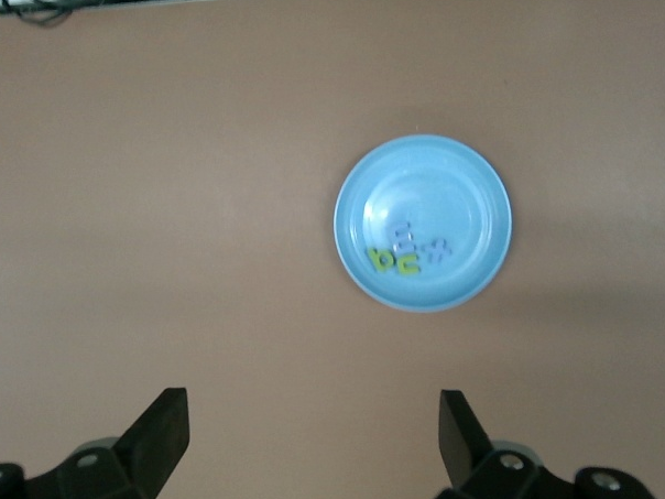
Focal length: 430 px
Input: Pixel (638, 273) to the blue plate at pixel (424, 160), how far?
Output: 27.3 centimetres
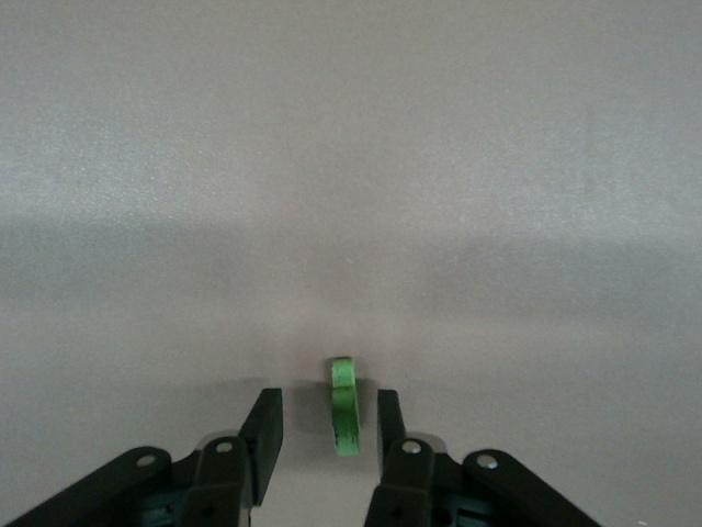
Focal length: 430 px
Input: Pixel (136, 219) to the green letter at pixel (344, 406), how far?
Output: 10.5 centimetres
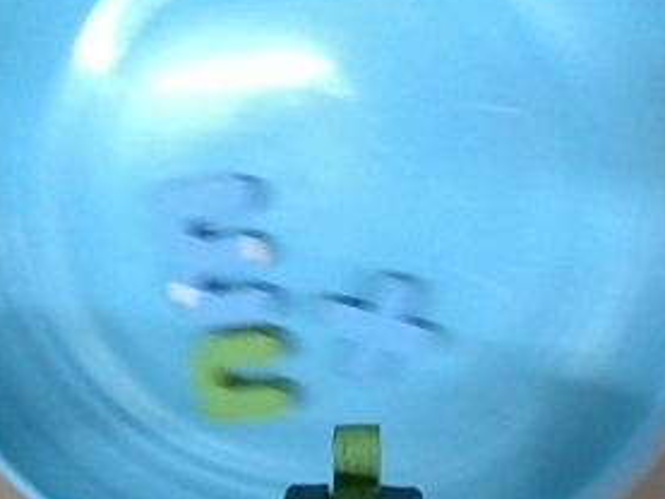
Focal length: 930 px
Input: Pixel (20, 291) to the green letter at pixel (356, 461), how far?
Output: 12.2 centimetres
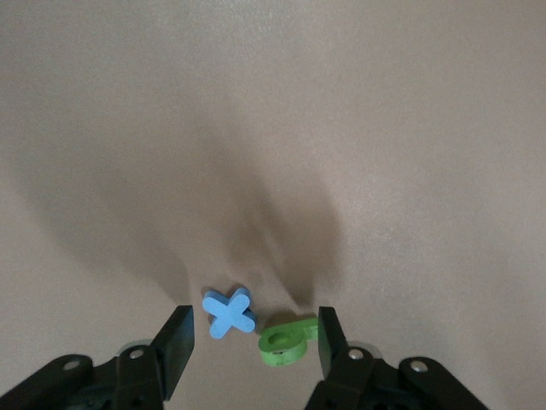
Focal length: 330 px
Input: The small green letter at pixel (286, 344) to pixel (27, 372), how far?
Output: 15.1 centimetres
